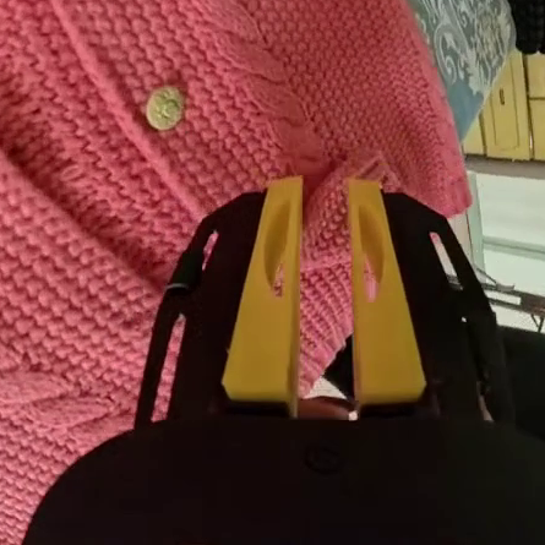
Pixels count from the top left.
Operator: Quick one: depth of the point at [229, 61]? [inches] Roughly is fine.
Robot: 6 inches
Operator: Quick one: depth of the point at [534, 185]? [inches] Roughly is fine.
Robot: 55 inches
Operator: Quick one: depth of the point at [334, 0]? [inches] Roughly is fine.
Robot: 6 inches
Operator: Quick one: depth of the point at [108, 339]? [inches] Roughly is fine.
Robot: 6 inches
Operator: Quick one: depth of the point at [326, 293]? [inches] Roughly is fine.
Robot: 8 inches
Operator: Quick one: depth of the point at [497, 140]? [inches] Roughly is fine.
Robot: 56 inches
